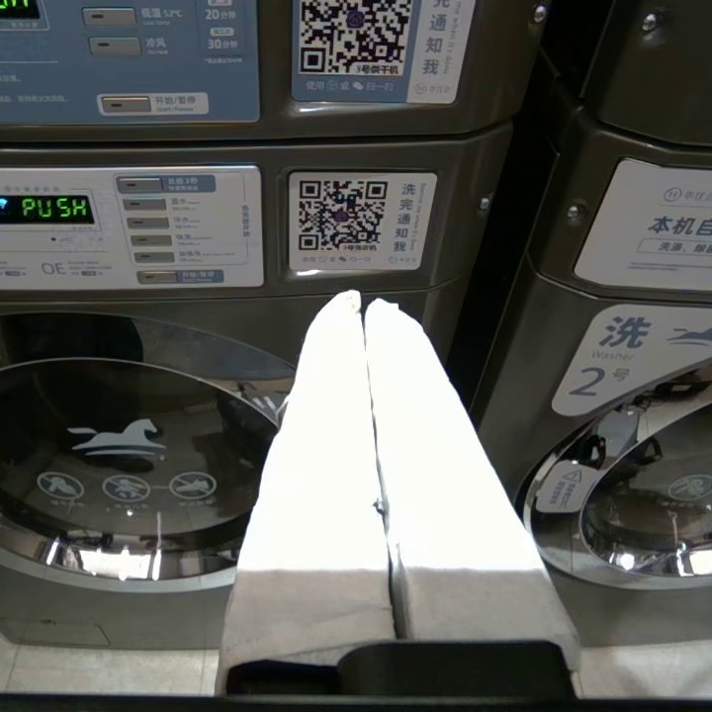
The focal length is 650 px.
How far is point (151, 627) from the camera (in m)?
1.060
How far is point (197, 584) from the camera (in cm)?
91.4
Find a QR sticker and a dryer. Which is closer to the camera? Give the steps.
QR sticker: pixel (353, 31), depth ≈ 36.5 cm
Dryer: pixel (704, 411), depth ≈ 65.2 cm
Comparison: 36.5 < 65.2
Answer: QR sticker
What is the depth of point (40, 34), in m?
0.353
